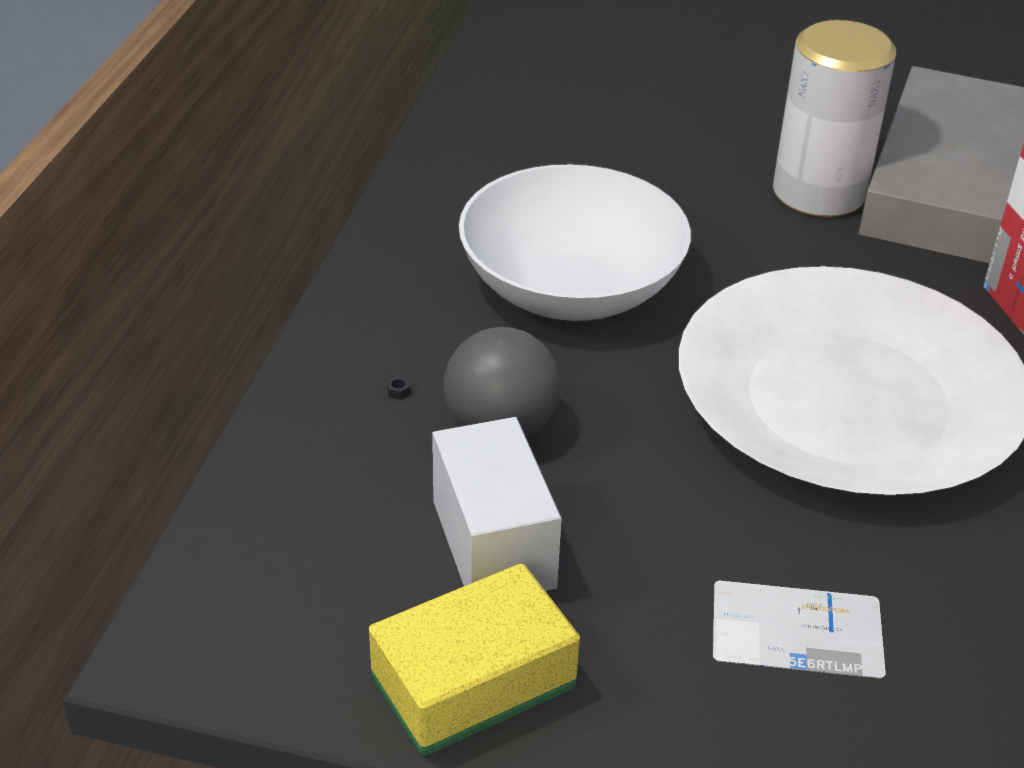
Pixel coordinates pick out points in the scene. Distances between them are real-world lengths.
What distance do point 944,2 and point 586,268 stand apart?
20.54 inches

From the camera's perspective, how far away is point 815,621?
0.784 m

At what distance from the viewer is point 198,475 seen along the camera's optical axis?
856 mm

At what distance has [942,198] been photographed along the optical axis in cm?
102.2

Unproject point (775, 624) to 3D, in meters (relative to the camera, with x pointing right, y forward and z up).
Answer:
(0.136, 0.782, -0.124)

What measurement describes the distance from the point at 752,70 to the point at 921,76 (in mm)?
140

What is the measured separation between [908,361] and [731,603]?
23.7 centimetres

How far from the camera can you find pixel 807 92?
1010 mm

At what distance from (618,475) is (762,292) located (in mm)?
180

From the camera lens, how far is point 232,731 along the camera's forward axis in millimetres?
725

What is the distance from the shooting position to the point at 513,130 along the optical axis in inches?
45.08

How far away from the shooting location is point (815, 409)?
0.905 metres

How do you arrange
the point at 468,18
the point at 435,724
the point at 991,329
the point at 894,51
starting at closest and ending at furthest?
the point at 435,724 < the point at 991,329 < the point at 894,51 < the point at 468,18

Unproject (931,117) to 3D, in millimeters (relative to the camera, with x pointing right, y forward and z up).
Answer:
(305, 1102, 193)

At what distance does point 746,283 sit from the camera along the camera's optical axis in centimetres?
96.5

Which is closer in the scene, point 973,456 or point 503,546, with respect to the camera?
point 503,546

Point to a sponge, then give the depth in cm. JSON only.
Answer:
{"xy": [473, 658], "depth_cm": 71.2}

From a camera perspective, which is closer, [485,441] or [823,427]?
[485,441]

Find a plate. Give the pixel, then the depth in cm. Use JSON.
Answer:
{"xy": [854, 380], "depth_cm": 92.6}
